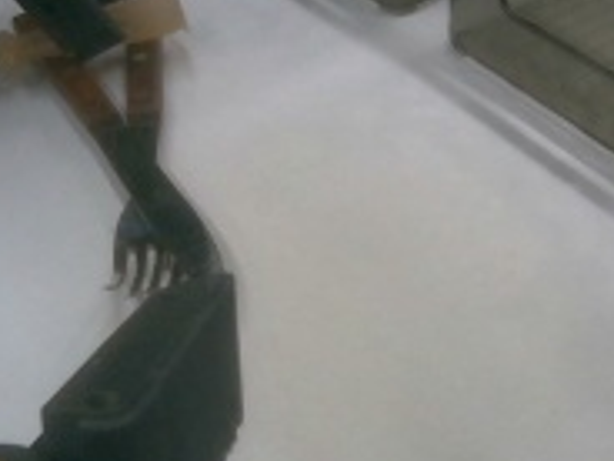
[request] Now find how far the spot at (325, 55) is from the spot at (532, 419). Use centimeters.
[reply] I get 19.0 cm.
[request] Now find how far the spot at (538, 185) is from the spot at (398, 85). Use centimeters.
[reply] I get 7.9 cm.
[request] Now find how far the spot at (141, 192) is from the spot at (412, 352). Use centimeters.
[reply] I get 11.5 cm.
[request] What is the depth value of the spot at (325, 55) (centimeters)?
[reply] Roughly 32.2 cm from the viewpoint.
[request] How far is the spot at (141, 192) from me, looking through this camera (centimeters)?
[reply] Looks like 26.6 cm.
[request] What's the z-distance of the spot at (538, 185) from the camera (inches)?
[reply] Maybe 9.9 in.
